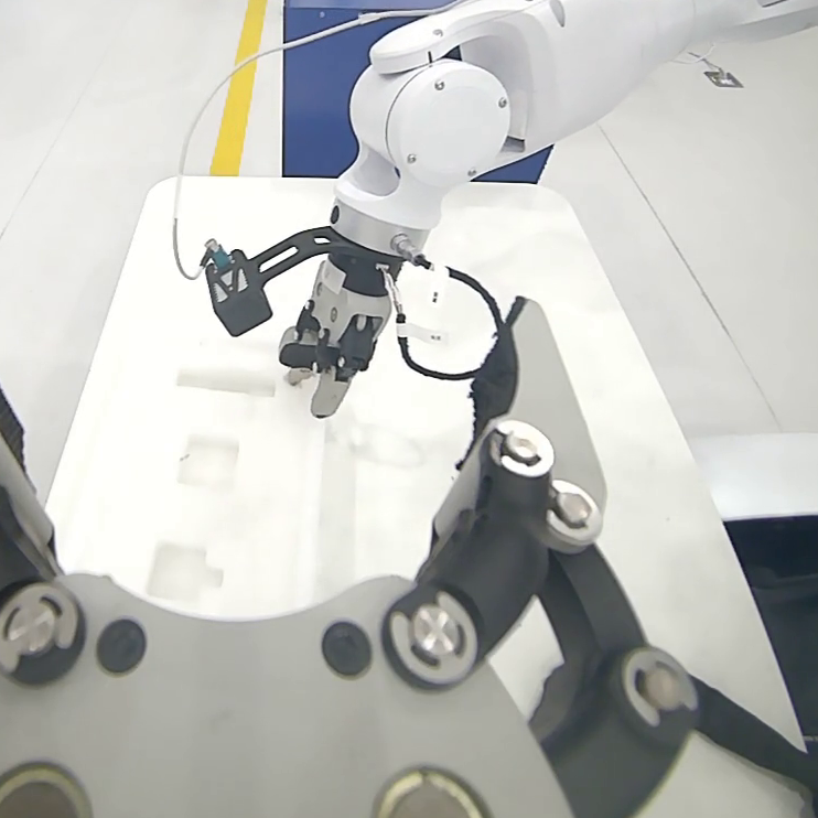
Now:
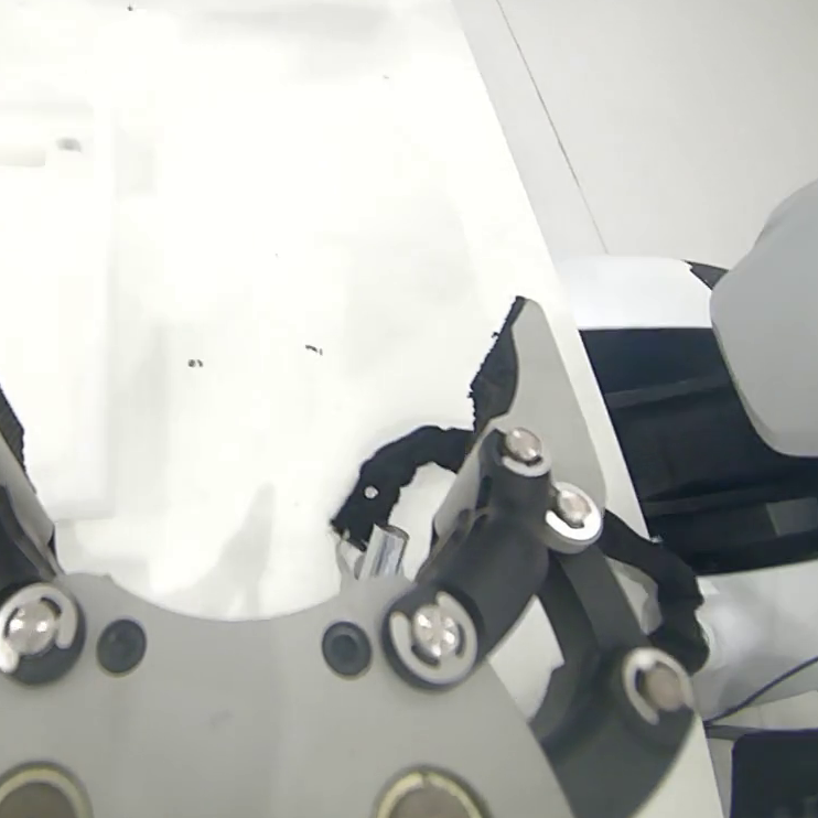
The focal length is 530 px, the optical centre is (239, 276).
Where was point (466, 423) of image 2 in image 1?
hidden
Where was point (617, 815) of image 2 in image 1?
on the gripper
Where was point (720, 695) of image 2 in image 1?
out of view
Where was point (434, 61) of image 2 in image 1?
[569, 284]
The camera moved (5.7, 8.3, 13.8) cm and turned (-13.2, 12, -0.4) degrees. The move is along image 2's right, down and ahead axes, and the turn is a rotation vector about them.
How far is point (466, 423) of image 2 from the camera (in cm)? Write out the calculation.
Match in image 1: hidden, so can't triangulate
Estimated depth: about 34.6 cm
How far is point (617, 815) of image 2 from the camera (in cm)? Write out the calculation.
Match in image 1: it moves with the camera, so can't triangulate
Estimated depth: about 5.1 cm
